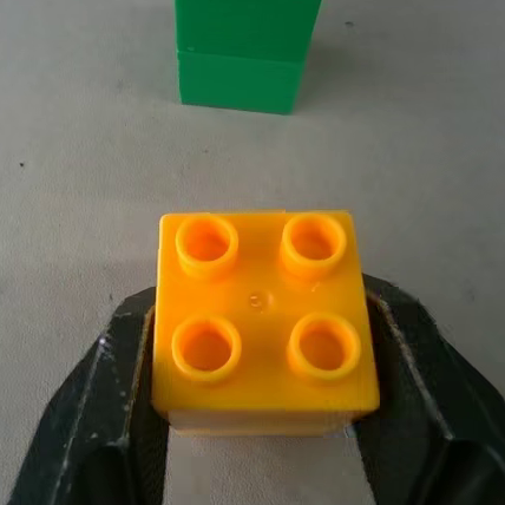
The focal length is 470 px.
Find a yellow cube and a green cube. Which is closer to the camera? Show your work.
Yellow cube: at (263, 320), depth ≈ 7.5 cm
Green cube: at (247, 50), depth ≈ 11.4 cm
Depths: 7.5 < 11.4
Closer: yellow cube
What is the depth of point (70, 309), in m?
0.112
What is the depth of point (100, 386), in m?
0.066
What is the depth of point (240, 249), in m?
0.079
